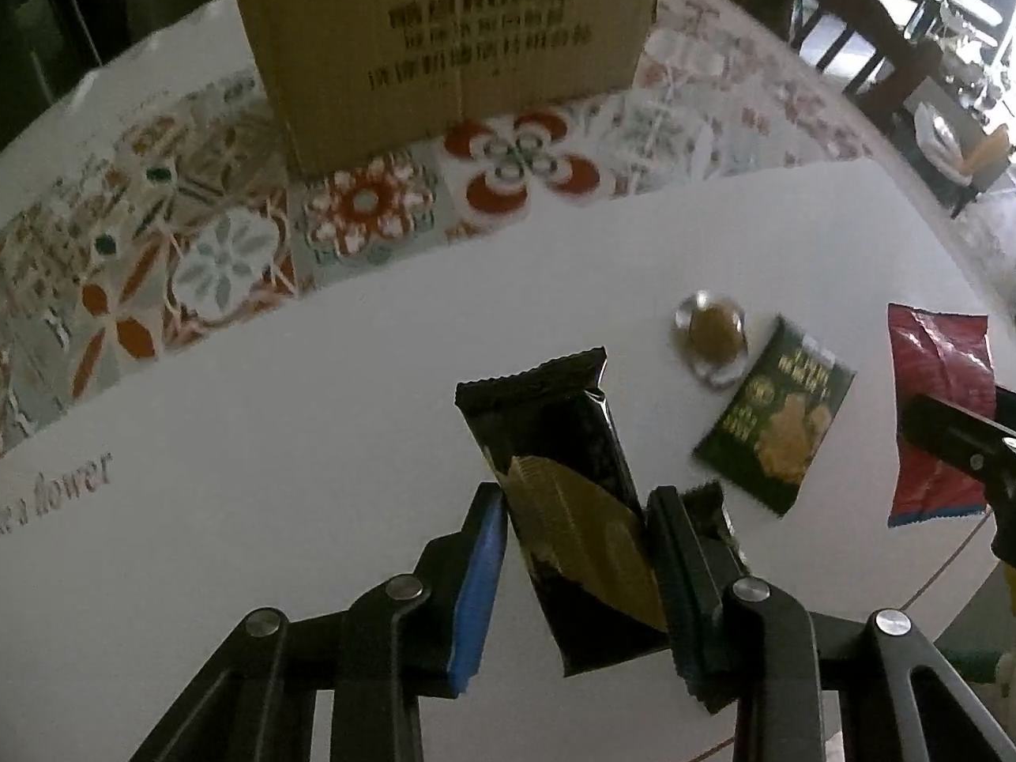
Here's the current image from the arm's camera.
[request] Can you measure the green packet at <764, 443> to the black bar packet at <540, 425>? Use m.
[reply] 0.118
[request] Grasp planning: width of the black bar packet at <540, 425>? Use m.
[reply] 0.031
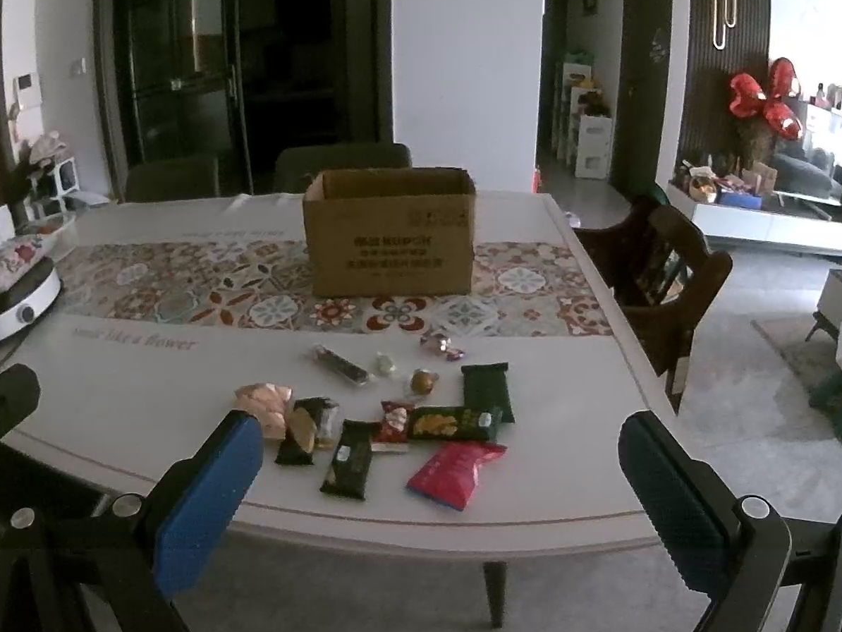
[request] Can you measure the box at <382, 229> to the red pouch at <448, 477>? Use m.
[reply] 0.333
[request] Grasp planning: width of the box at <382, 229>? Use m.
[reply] 0.223
